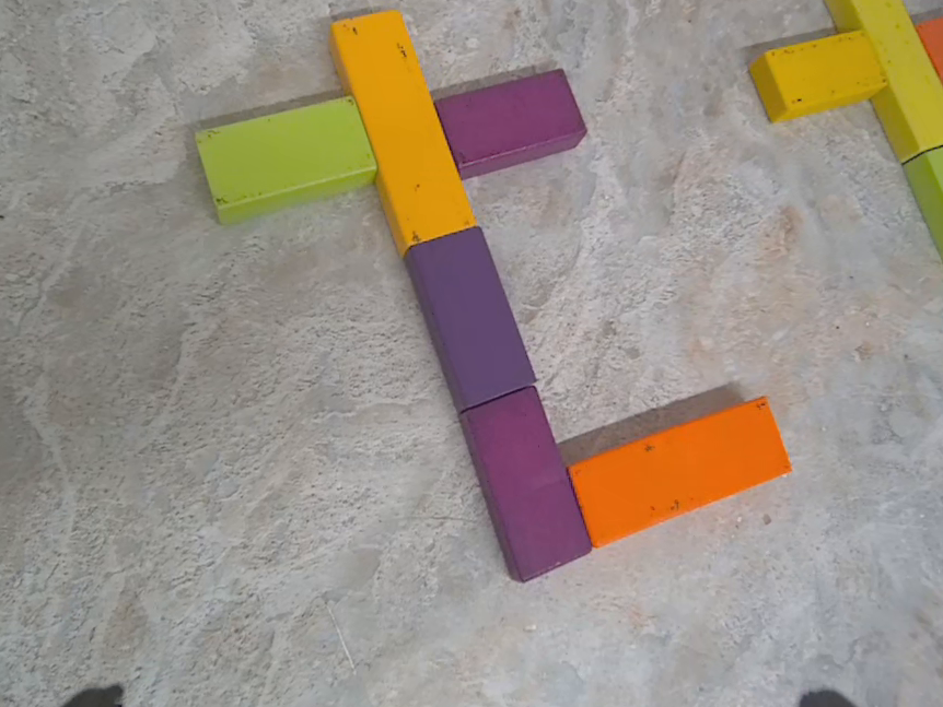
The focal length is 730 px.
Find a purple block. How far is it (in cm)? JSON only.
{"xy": [534, 510], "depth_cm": 25.2}
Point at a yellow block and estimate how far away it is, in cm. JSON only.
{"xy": [374, 51], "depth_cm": 28.0}
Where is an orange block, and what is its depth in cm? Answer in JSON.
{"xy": [702, 461], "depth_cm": 27.0}
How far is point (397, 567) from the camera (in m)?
0.251
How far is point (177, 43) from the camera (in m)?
0.279
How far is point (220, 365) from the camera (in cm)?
25.4
